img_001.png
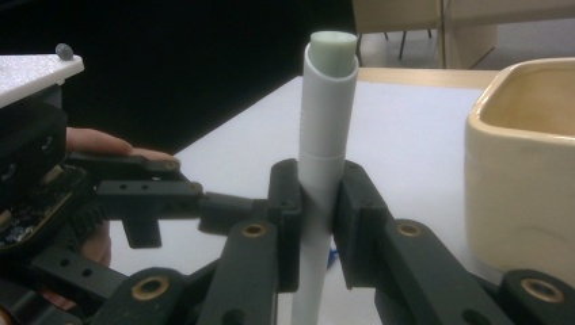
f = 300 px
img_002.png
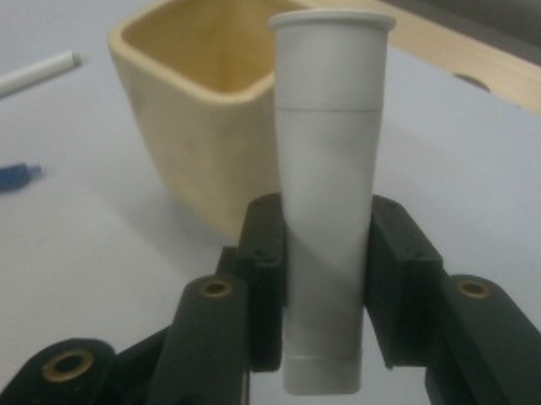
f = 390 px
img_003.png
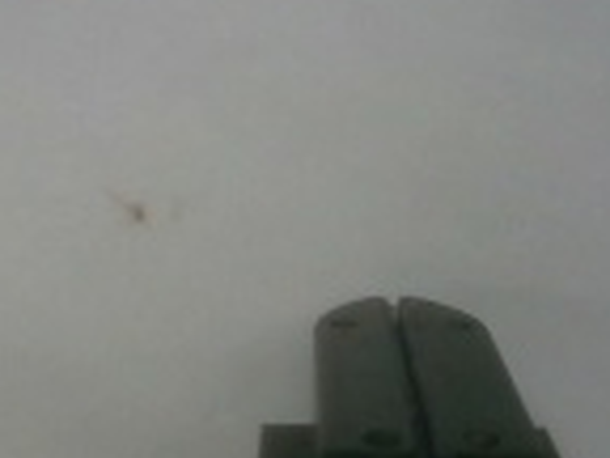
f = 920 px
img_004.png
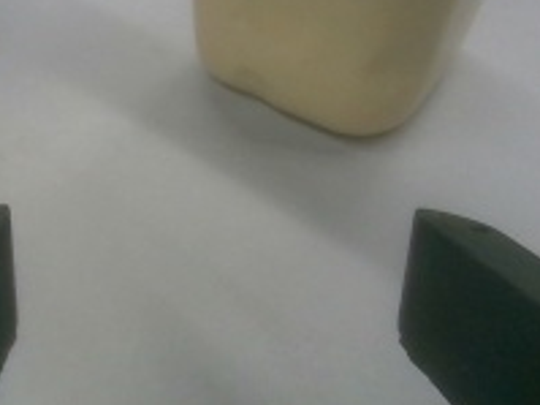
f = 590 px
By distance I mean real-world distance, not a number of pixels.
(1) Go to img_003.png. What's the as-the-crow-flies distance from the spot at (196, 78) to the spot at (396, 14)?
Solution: I'd say 2.8 centimeters.
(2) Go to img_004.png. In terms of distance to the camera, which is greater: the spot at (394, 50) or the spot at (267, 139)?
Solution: My answer is the spot at (267, 139).
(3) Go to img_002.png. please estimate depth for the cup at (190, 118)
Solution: Somewhere near 16.0 centimeters.
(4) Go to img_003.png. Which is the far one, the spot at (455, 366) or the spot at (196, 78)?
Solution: The spot at (196, 78) is deeper.
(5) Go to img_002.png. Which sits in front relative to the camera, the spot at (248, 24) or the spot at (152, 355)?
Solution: The closer one is the spot at (152, 355).
